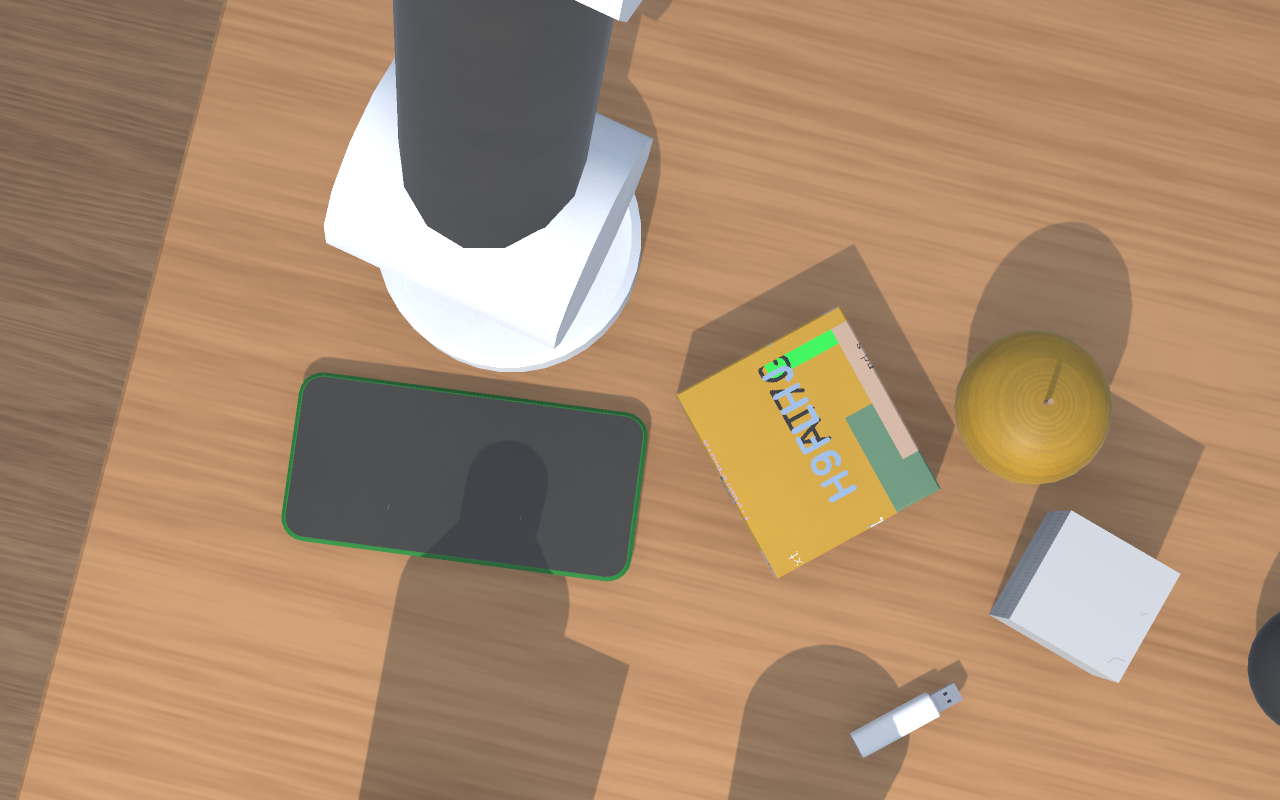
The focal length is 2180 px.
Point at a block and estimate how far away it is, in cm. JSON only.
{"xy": [1084, 594], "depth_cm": 89.3}
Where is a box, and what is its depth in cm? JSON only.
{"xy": [807, 442], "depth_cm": 92.1}
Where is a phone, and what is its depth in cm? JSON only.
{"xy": [464, 476], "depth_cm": 93.9}
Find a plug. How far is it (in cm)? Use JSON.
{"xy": [904, 719], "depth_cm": 92.9}
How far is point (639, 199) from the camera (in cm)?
95.4
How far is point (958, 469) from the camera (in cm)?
94.7
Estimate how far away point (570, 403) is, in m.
0.949
